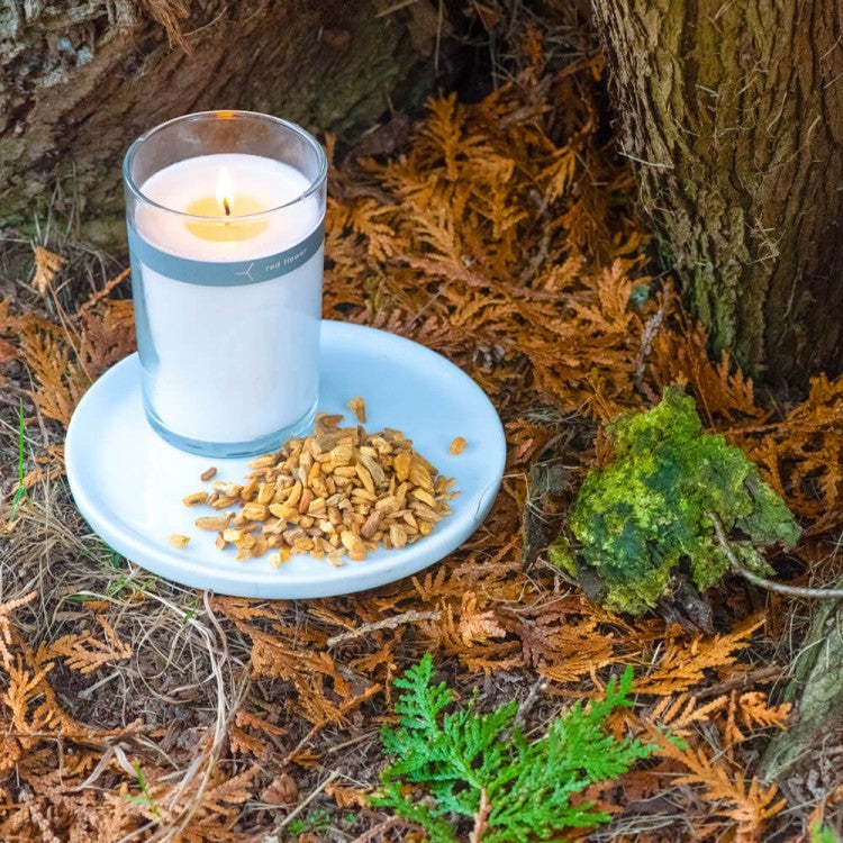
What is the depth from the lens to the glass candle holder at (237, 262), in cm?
86.9
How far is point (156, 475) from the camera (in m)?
0.91
